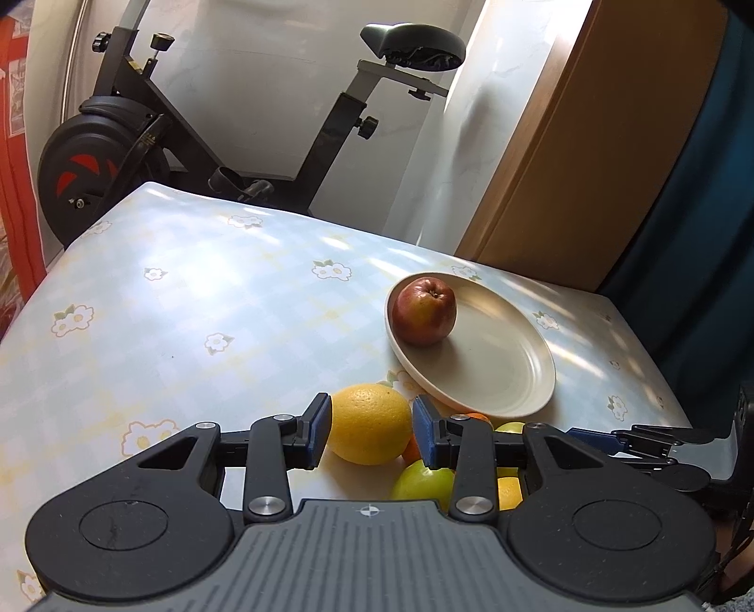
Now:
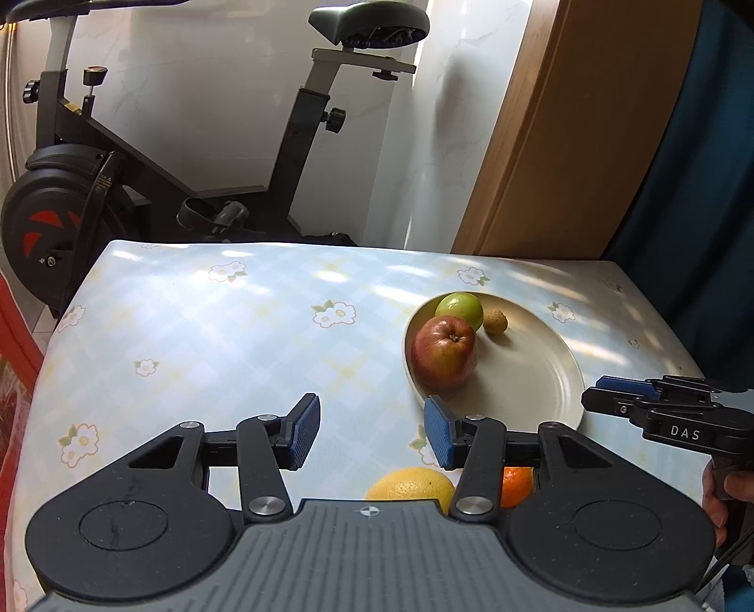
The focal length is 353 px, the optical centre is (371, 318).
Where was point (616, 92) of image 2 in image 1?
[622, 128]
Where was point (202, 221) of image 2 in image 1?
[230, 187]
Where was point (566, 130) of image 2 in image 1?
[570, 156]
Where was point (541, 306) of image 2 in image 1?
[526, 309]
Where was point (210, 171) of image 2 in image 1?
[245, 158]
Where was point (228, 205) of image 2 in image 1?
[256, 182]
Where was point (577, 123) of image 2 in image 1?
[582, 151]
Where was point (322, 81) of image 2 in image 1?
[362, 89]
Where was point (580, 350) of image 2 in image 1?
[559, 354]
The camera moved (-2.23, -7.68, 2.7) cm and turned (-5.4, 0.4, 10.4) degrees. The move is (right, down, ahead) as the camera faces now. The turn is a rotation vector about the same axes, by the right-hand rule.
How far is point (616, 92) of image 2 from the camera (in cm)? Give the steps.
Same point in image 1: (622, 128)
Lens distortion: too large to triangulate
Depth: about 33.3 cm
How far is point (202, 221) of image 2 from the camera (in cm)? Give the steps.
Same point in image 1: (230, 187)
Lens distortion: too large to triangulate
Depth: about 50.2 cm
